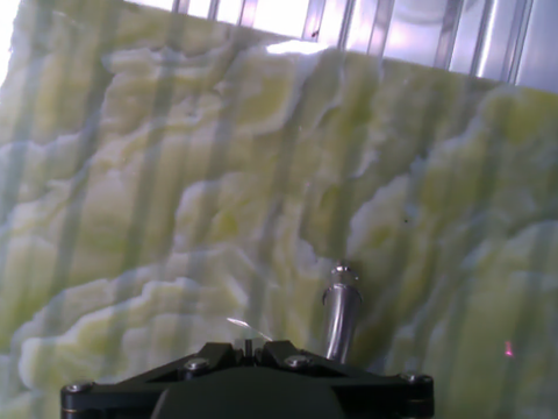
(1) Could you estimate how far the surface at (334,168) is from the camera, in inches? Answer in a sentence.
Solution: The surface at (334,168) sits 12.2 inches from the camera.
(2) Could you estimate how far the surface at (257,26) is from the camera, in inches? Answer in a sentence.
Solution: The surface at (257,26) sits 12.1 inches from the camera.
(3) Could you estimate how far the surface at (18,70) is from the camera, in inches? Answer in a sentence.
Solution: The surface at (18,70) sits 12.1 inches from the camera.
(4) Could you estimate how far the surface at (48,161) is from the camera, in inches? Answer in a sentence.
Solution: The surface at (48,161) sits 12.2 inches from the camera.
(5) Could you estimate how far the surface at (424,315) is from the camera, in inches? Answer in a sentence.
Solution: The surface at (424,315) sits 12.3 inches from the camera.
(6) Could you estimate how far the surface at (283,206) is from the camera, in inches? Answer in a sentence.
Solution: The surface at (283,206) sits 12.2 inches from the camera.
